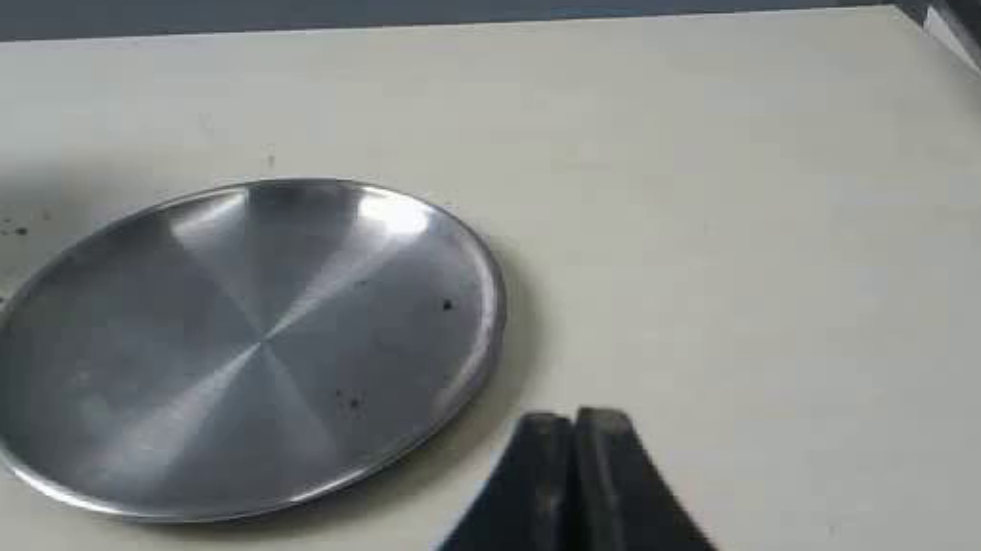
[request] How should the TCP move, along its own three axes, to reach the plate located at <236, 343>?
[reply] left by 13.7 cm, then down by 10.8 cm, then forward by 24.6 cm
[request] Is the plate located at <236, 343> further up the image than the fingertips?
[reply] yes
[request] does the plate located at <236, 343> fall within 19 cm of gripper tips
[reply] no
